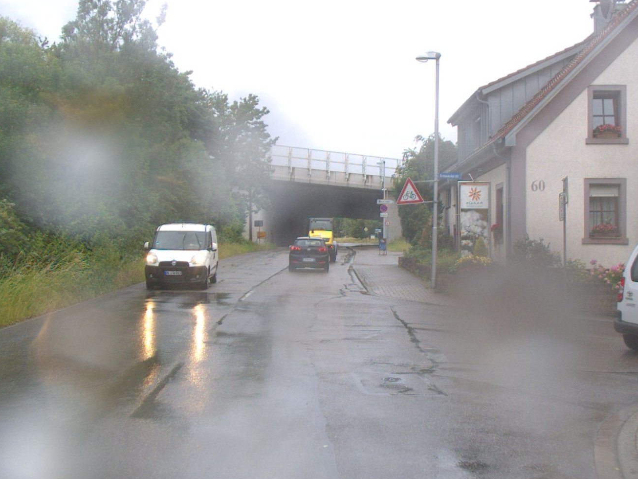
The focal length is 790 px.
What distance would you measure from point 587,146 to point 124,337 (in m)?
16.6

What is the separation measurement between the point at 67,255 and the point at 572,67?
591 inches

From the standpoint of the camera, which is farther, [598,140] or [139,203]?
[139,203]

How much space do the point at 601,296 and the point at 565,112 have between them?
19.5 feet

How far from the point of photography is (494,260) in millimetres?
26196

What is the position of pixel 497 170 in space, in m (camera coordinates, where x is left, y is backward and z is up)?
(-5.85, -25.93, 2.17)

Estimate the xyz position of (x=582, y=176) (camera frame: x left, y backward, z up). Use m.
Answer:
(-7.76, -23.31, 1.77)

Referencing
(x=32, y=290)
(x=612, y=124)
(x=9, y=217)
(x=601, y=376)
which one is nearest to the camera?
(x=601, y=376)

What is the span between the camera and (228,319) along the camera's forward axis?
13.8 m

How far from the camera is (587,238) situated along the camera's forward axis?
23262 millimetres

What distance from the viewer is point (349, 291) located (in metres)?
22.1

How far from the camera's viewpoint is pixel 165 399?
23.6 ft

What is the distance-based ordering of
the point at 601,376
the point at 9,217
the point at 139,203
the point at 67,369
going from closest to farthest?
the point at 67,369 → the point at 601,376 → the point at 9,217 → the point at 139,203

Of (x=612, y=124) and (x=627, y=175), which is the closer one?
(x=627, y=175)

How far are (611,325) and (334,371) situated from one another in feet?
19.3

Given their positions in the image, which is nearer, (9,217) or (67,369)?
(67,369)

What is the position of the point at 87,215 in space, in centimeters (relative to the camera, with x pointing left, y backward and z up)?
(606, -2066, 61)

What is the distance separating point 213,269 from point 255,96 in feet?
186

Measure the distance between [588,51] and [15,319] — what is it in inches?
697

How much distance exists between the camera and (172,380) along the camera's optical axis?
26.5 ft

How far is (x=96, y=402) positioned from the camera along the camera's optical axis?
7.00 metres

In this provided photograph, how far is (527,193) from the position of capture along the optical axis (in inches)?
917

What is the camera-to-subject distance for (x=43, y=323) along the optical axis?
14.9 m
